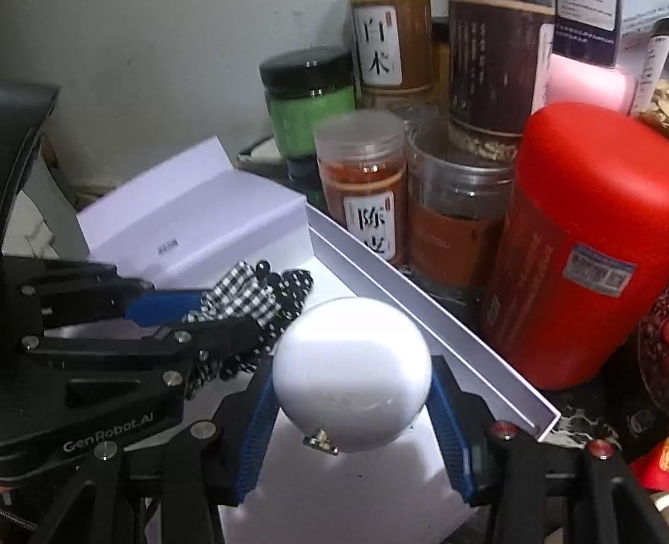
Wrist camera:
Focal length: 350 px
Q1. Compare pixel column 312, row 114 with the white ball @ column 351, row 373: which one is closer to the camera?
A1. the white ball @ column 351, row 373

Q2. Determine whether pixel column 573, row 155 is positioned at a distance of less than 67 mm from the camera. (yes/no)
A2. no

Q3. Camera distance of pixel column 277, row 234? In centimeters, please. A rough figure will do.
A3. 26 cm

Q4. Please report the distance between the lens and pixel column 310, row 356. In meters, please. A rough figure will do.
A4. 0.10 m

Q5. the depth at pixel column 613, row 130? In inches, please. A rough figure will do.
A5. 4 in

